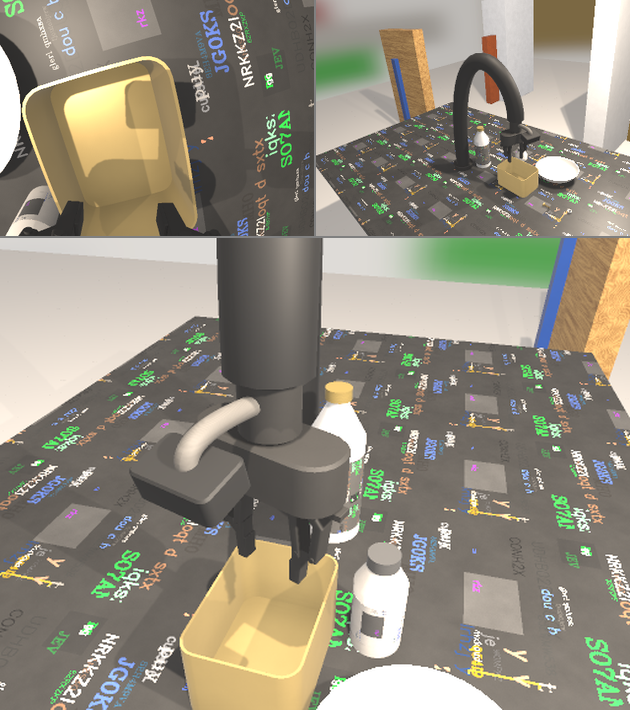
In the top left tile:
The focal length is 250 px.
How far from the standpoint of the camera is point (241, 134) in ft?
0.886

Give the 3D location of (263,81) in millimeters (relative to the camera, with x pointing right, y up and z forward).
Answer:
(122, 42, 263)

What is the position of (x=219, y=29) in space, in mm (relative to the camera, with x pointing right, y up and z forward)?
(68, 90, 241)

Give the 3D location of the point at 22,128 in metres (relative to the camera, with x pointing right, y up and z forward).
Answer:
(-0.135, -0.009, 0.221)

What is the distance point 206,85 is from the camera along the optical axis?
0.250m

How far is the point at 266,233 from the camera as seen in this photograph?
31.6cm

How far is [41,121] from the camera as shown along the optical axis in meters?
0.174

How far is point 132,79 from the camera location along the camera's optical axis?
0.758 feet

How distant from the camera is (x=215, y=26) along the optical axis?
24.0 cm

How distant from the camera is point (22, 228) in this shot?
0.162 metres

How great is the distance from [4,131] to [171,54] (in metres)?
0.179

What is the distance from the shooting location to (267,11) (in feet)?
0.814

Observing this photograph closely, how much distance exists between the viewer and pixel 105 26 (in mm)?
219
